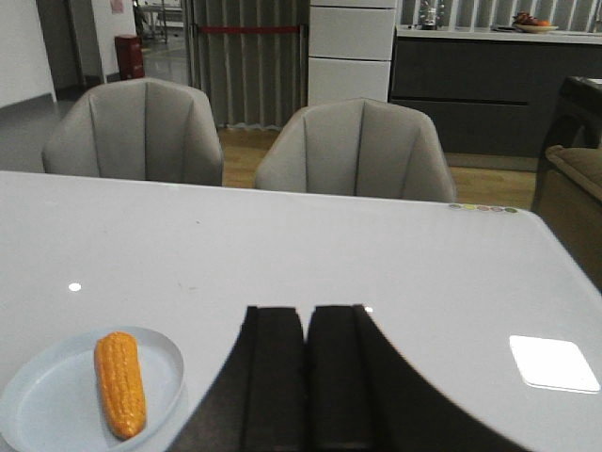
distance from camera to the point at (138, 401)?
~465 mm
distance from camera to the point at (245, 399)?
~85 mm
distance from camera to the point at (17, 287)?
~689 mm
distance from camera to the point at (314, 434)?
~82 mm
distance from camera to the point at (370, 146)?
~1138 mm
